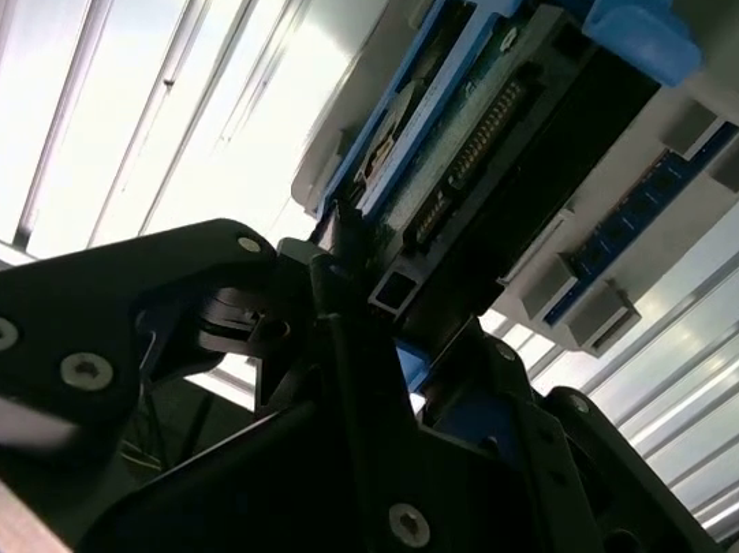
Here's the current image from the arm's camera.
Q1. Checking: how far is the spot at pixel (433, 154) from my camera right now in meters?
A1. I'd say 0.125 metres.

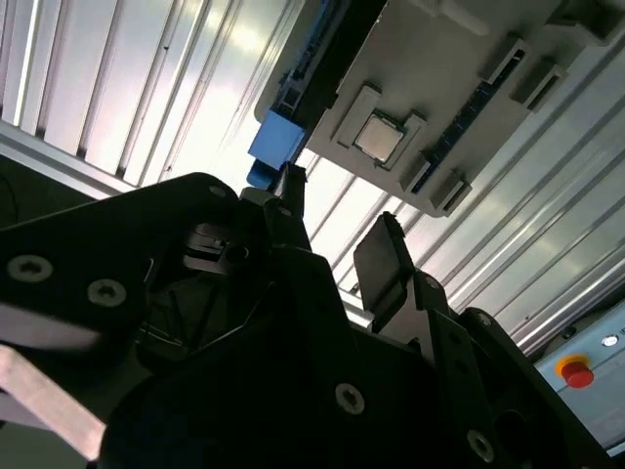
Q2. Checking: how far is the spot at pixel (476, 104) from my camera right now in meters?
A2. I'd say 0.316 metres.

